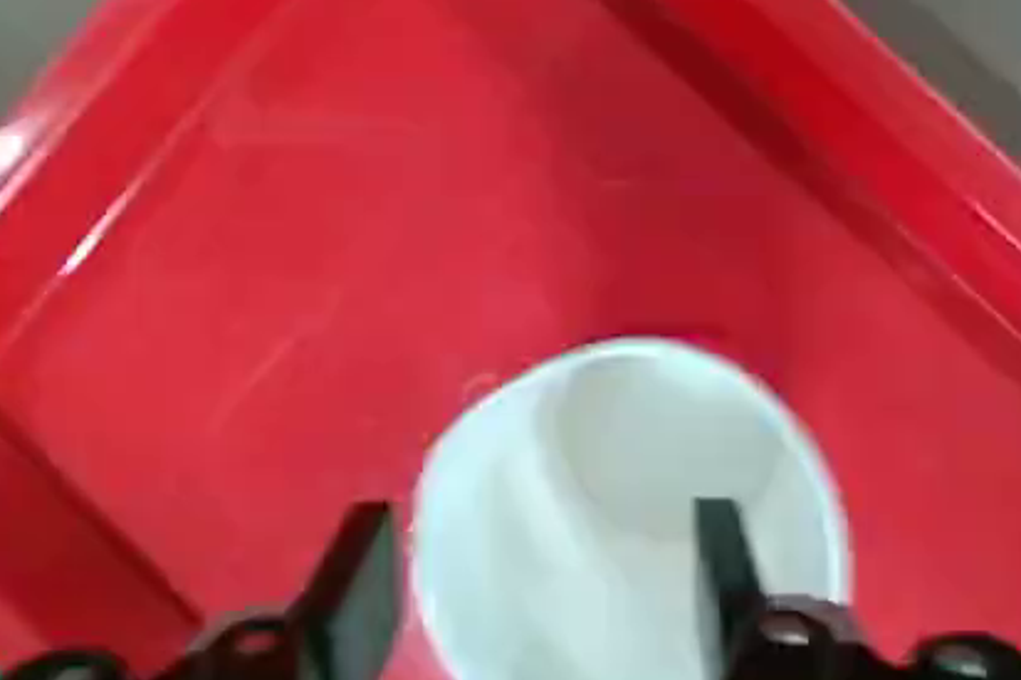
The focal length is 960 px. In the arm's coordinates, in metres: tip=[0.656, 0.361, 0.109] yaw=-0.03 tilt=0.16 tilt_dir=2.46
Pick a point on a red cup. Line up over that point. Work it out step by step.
Red cup: at (601, 429)
Where the gripper would land: (599, 442)
Gap right in the image ≈ 0.000 m
Gap up in the image ≈ 0.003 m
Image right, in the arm's axes = (cos(yaw), sin(yaw)) = (cos(-0.03), sin(-0.03)) = (1.000, -0.030)
Image up, in the arm's axes = (-sin(yaw), cos(yaw)) = (0.030, 1.000)
Move = gap right × image right + gap up × image up = 0.000 × (1.000, -0.030) + 0.003 × (0.030, 1.000) = (0.000, 0.003) m
New position = tip + move = (0.656, 0.361) + (0.000, 0.003) = (0.656, 0.364) m
Length of the move = √(0.000² + 0.003²) = 0.003 m
Lined up to begin with (within 0.02 m)? 0.003 < 0.02, so yes
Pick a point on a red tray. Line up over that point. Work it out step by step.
Red tray: at (330, 199)
Where the gripper would land: (599, 442)
Gap right in the image ≈ -0.079 m
Gap up in the image ≈ 0.054 m
Image right, in the arm's axes = (cos(yaw), sin(yaw)) = (cos(-0.03), sin(-0.03)) = (1.000, -0.030)
Image up, in the arm's axes = (-sin(yaw), cos(yaw)) = (0.030, 1.000)
Move = gap right × image right + gap up × image up = -0.079 × (1.000, -0.030) + 0.054 × (0.030, 1.000) = (-0.077, 0.056) m
New position = tip + move = (0.656, 0.361) + (-0.077, 0.056) = (0.579, 0.417) m
Length of the move = √((-0.077)² + 0.056²) = 0.095 m
Lined up to begin with (within 0.02 m)? 0.095 ≥ 0.02, so no
